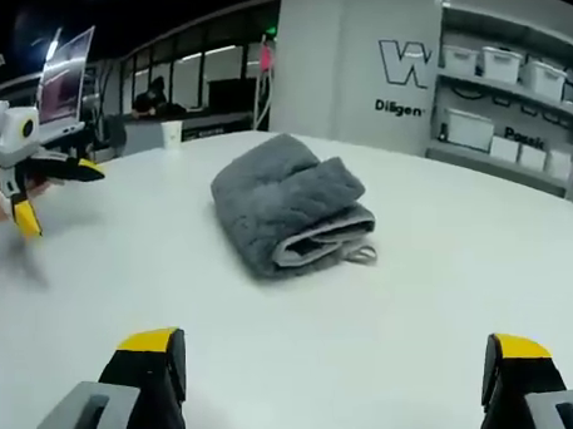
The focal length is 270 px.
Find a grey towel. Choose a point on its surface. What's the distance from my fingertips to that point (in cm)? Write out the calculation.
Where the fingertips would meet: pixel (348, 323), depth ~ 12.8 cm
Grey towel: pixel (291, 215), depth ~ 23.0 cm
Ahead = object depth - fingertip depth = 23.0 - 12.8 = 10.2 cm
Right of the fingertips ~ -4.2 cm
Down from the fingertips ~ -5.6 cm
Total distance = sqrt(ahead**2 + right**2 + down**2) = sqrt(10.2**2 + (-4.2)**2 + (-5.6)**2) = 12.4 cm
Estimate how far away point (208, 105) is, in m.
3.60
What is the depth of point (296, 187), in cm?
25.2
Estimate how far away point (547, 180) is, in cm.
151.3
